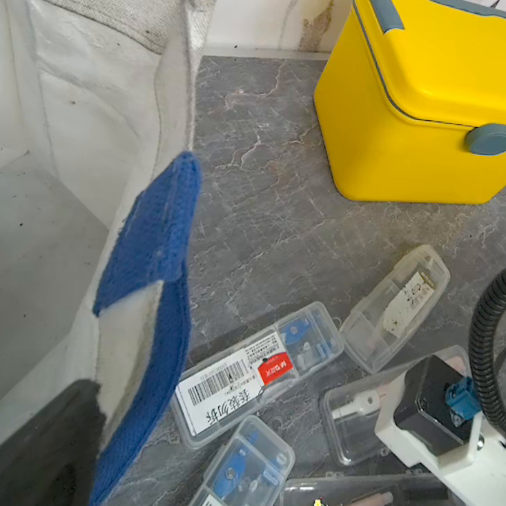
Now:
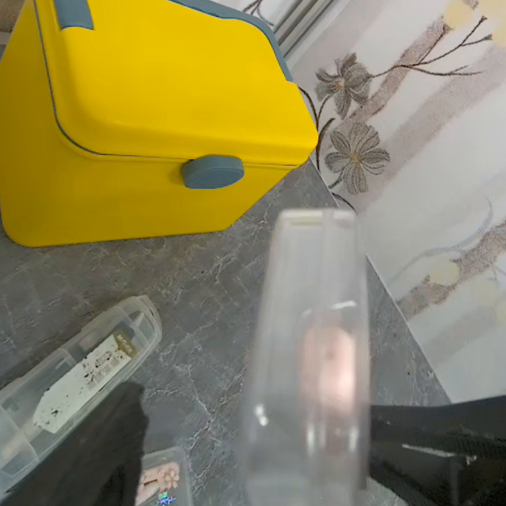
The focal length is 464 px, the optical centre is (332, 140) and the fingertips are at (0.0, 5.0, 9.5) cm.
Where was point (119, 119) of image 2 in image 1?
[431, 92]
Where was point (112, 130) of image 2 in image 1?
[426, 99]
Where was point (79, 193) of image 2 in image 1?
[393, 155]
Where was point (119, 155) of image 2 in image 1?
[430, 121]
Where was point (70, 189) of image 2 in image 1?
[387, 152]
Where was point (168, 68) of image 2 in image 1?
[455, 55]
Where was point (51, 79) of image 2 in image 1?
[379, 67]
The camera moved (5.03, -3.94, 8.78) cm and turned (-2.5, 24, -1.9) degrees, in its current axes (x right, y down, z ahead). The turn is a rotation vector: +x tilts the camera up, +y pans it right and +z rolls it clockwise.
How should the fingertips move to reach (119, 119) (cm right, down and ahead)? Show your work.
In image 1: (431, 92)
Lens distortion: small
Corrected for the turn = (431, 92) rotated by (2.5, -24, 1.9) degrees = (236, 71)
Disparity in x = 236 - 119 = 117 px
Pixels from centre = 236 - 332 = -96 px
Depth = (focal length × move right - pixels from centre × move ahead) / disparity = (464 × 5.03 - (-96) × 8.78) / 117 = (2333.92 - (-842.88)) / 117 = 3176.8 / 117 = 27.2 cm
Right of the camera = (x - centre x) × depth / focal length = (119 - 332) × 27.2 / 464 = -12.5 cm
Down from the camera = (y - centre y) × depth / focal length = (119 - 140) × 27.2 / 464 = -1.2 cm
From the fingertips = (right, down, depth) - fingertips = (-12.5, -1.2, 27.2) - (0.0, 5.0, 9.5) = (-12.5, -6.2, 17.7) cm
If I closed now, would that point be between the fingertips? no
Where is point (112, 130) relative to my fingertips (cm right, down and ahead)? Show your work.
In image 1: (426, 99)
Lens distortion: small
Corrected for the turn = (426, 99) rotated by (2.5, -24, 1.9) degrees = (230, 78)
Disparity in x = 230 - 112 = 118 px
Pixels from centre = 230 - 332 = -102 px
Depth = (focal length × move right - pixels from centre × move ahead) / disparity = (464 × 5.03 - (-102) × 8.78) / 118 = (2333.92 - (-895.56)) / 118 = 3229.48 / 118 = 27.4 cm
Right of the camera = (x - centre x) × depth / focal length = (112 - 332) × 27.4 / 464 = -13.0 cm
Down from the camera = (y - centre y) × depth / focal length = (130 - 140) × 27.4 / 464 = -0.6 cm
From the fingertips = (right, down, depth) - fingertips = (-13.0, -0.6, 27.4) - (0.0, 5.0, 9.5) = (-13.0, -5.6, 17.9) cm
If I closed now, would that point be between the fingertips? no
